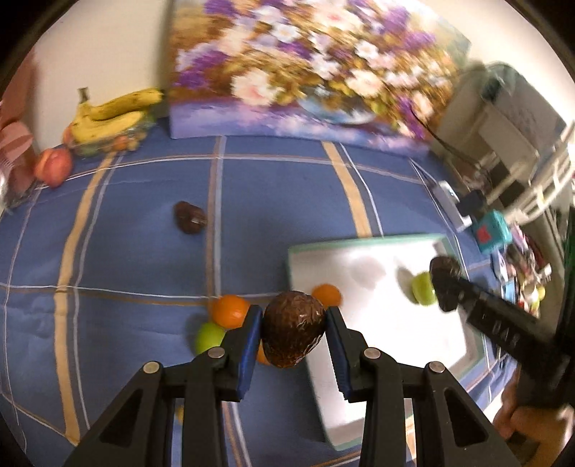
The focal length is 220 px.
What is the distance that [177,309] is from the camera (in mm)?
207

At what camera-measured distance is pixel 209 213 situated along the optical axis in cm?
26.5

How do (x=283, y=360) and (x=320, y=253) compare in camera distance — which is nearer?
(x=283, y=360)

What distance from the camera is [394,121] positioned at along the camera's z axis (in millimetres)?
366

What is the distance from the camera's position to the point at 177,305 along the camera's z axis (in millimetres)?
209

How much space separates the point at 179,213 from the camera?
0.239 metres

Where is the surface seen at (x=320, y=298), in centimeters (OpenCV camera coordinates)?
(3.0, 4.6, 21.9)

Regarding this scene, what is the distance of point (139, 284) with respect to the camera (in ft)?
0.677

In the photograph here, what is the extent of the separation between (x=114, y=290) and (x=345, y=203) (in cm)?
33.3

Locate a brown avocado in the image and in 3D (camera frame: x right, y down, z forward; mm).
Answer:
[291,327], at (1, 34, 97)

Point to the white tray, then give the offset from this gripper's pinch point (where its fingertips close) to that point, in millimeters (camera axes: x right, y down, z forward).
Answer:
(363, 248), offset (95, -41, 148)

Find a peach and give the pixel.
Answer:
[54,165]

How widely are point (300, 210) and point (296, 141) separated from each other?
16.8 centimetres

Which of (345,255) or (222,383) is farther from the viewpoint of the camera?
(345,255)

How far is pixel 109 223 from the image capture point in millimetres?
225

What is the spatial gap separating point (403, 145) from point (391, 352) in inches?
17.14

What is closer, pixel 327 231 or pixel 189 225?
pixel 189 225

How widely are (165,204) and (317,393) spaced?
0.967 ft

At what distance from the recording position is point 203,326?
0.188m

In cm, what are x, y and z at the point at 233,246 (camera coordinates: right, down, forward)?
(-6.7, -0.7, 25.4)

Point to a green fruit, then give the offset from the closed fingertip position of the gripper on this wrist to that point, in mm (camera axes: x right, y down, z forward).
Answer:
(208,336), offset (-74, 40, 48)
